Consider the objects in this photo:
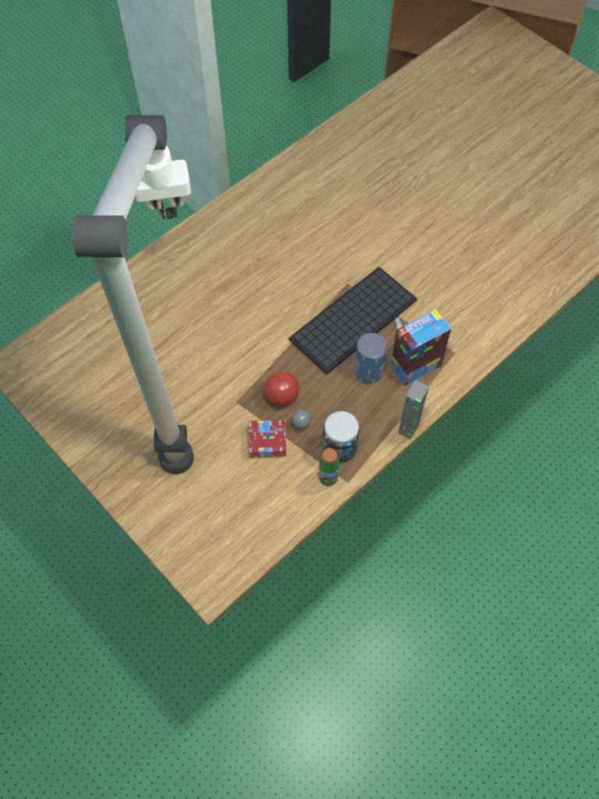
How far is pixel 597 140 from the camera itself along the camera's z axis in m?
2.381

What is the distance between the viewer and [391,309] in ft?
6.921

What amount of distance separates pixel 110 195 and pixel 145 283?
906 mm

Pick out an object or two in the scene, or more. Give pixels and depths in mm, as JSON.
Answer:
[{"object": "keyboard", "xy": [352, 319], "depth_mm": 2098}, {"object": "bottle", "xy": [328, 467], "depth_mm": 1837}]

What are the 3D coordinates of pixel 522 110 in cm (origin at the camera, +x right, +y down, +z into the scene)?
(61.2, -79.2, 243.4)

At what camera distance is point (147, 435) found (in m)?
1.976

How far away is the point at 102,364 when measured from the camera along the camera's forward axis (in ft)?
6.764

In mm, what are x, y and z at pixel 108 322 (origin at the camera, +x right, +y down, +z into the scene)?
(-456, -183, 2116)

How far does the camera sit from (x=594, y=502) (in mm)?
2782

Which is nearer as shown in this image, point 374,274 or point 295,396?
point 295,396

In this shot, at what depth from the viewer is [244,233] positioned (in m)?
2.239

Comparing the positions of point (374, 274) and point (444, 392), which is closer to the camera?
point (444, 392)

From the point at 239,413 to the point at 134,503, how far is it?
0.307m

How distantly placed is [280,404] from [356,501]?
0.900 m

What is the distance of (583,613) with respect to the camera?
262.0 centimetres

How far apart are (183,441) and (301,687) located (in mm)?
1040

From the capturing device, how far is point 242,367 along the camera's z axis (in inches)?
80.97

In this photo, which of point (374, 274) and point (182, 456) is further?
point (374, 274)
